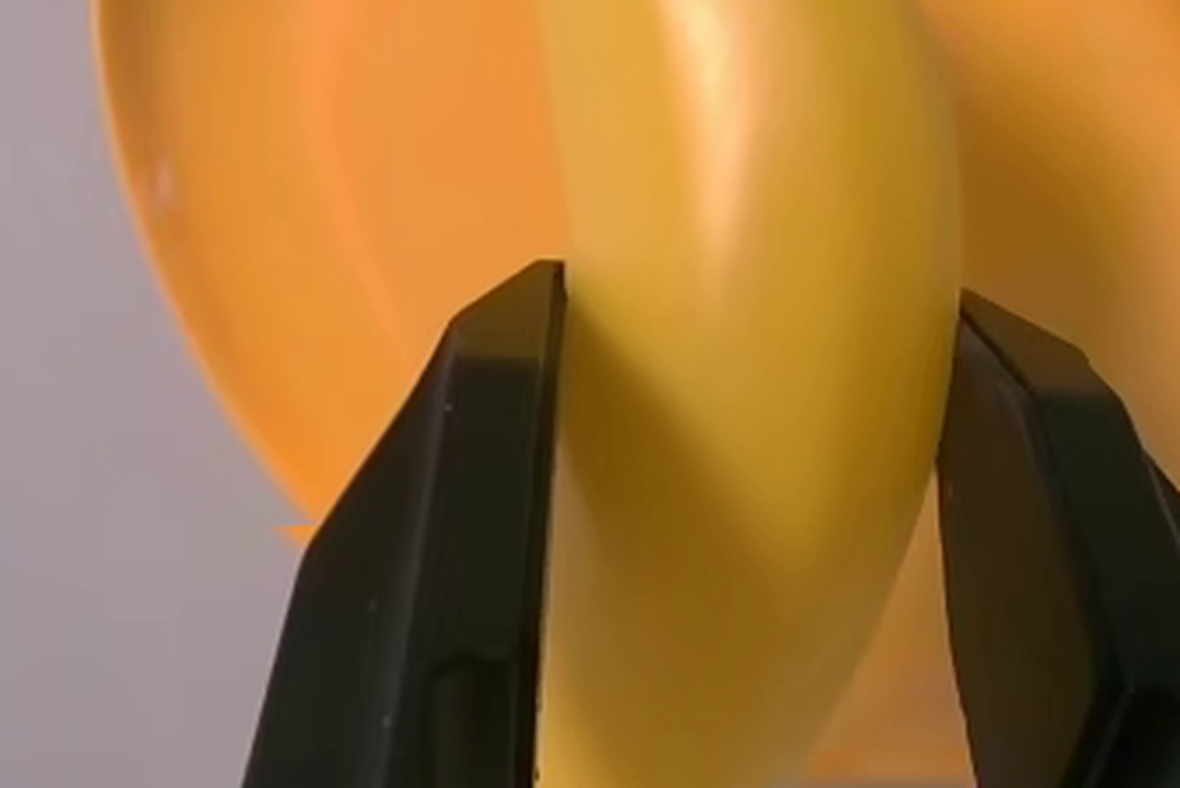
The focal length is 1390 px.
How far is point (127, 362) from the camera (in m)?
0.314
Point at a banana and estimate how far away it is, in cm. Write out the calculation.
Position in the image: (744, 78)
Endpoints: (568, 261), (956, 234)
Apparent span = √((956 − 568)² + (261 − 234)²) = 389 px
Actual span ≈ 3.1 cm
Depth = focal length × actual span / apparent span = 1390 × 3.1 / 389 = 11.1 cm
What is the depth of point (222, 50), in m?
0.239
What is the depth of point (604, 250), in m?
0.112
